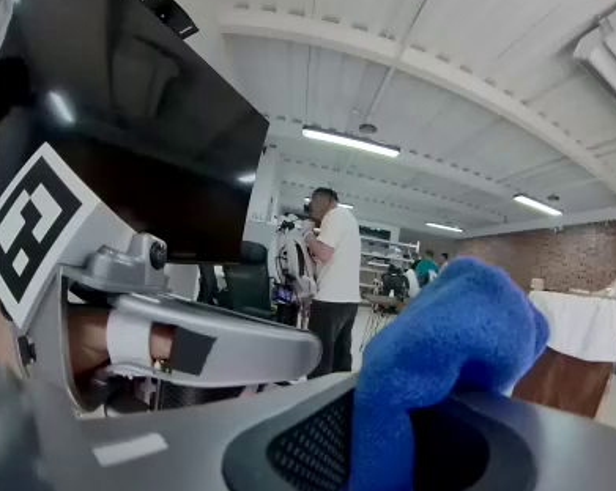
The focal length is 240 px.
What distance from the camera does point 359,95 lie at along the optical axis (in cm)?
237.6

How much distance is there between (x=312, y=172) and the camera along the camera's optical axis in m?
4.728

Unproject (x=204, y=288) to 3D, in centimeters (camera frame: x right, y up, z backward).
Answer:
(-88.6, -35.0, -204.1)

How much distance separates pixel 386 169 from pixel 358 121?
133.1 centimetres

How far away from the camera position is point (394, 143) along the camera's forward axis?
3.158m

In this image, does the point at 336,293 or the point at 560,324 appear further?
the point at 336,293

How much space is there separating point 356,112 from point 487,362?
318.4 centimetres

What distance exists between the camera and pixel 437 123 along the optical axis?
2.397 meters

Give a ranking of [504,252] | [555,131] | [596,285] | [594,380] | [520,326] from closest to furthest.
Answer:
1. [520,326]
2. [594,380]
3. [555,131]
4. [596,285]
5. [504,252]

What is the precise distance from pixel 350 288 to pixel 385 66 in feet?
6.659

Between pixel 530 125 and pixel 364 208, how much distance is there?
3458mm

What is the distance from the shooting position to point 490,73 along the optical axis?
1.410m

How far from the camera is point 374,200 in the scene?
4.785 metres

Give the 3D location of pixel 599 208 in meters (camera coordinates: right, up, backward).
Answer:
(5.031, 0.807, -2.156)

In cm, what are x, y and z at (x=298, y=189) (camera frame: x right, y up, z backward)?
(-21.6, 115.0, -500.2)

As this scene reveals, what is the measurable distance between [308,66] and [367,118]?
0.952 metres

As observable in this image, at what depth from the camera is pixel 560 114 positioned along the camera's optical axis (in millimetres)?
1339

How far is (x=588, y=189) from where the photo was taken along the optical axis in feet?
6.489

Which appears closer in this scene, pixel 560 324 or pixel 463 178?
pixel 560 324

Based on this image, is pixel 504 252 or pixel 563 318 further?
pixel 504 252

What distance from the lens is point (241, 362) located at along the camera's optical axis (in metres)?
0.109

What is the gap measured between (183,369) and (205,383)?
1.2cm

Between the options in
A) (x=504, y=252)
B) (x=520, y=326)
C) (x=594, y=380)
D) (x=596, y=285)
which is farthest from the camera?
(x=504, y=252)
